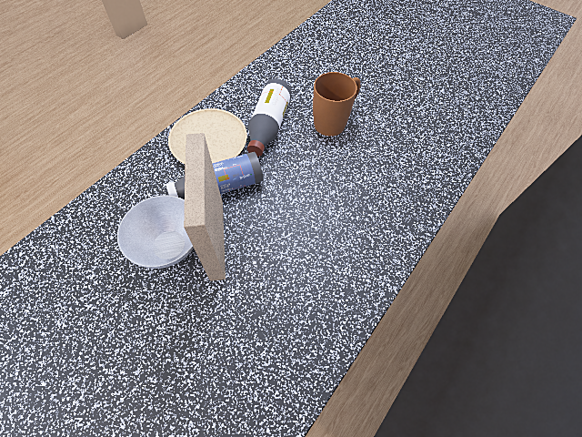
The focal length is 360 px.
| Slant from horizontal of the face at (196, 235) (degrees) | 90 |
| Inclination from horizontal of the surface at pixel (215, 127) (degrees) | 0 |
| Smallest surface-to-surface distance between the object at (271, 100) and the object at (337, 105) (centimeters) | 5 |
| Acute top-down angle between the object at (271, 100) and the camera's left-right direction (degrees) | 76 |
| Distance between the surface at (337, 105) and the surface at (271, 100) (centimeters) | 13 |
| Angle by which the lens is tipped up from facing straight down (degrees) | 30 |
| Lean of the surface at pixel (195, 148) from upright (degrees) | 90 |
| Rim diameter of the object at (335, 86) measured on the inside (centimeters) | 8 |
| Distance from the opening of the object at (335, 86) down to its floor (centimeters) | 9 |
